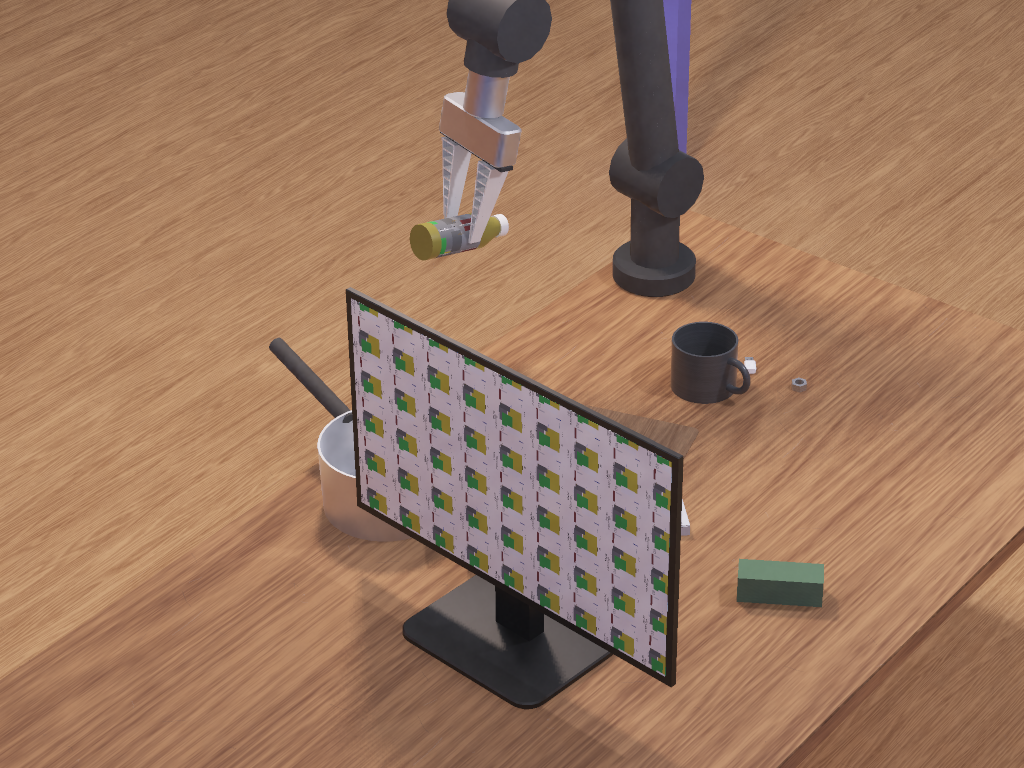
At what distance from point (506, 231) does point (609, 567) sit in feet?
2.463

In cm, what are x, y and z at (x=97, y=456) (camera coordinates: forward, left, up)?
(440.9, 72.8, -12.7)

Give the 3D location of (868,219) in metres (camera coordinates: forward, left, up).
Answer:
(5.080, -0.722, 0.333)

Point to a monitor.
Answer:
(515, 511)

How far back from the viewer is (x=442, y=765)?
110.15 inches

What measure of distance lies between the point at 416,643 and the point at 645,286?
0.845 metres

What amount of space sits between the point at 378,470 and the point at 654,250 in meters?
0.756

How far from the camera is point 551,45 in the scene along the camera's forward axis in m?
5.763

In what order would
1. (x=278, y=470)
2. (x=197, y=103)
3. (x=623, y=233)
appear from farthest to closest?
1. (x=197, y=103)
2. (x=623, y=233)
3. (x=278, y=470)

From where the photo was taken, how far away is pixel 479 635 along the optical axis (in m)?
2.972

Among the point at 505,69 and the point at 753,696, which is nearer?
the point at 753,696

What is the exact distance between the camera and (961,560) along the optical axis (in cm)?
310.0

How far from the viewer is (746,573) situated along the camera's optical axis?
302.4cm

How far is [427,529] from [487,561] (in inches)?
3.91

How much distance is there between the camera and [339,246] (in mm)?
5010

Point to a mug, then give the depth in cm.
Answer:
(706,363), 335.9 cm

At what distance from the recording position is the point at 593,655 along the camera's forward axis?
2.939 meters

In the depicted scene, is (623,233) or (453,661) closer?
(453,661)

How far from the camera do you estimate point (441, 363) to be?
2839 millimetres
